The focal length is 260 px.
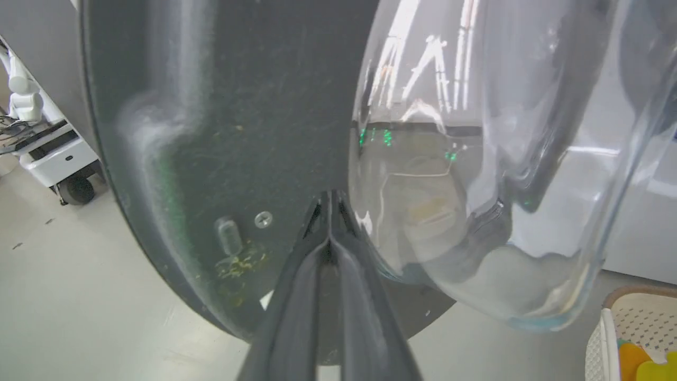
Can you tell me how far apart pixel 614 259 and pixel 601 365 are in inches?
9.23

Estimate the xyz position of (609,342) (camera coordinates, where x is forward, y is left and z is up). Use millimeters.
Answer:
(345, -399, -233)

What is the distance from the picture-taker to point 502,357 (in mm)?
453

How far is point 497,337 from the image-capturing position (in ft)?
1.57

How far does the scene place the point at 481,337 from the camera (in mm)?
488

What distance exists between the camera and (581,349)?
424 millimetres

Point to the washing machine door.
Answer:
(222, 133)

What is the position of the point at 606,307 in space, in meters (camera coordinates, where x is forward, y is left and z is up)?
(0.379, -0.428, -0.197)

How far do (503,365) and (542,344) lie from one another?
0.08 metres

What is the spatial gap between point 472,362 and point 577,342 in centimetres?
19.2

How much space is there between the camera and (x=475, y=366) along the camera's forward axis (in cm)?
45.7

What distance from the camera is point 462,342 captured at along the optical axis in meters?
0.49

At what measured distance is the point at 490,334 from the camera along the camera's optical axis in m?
0.49

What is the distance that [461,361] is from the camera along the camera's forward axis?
1.537ft
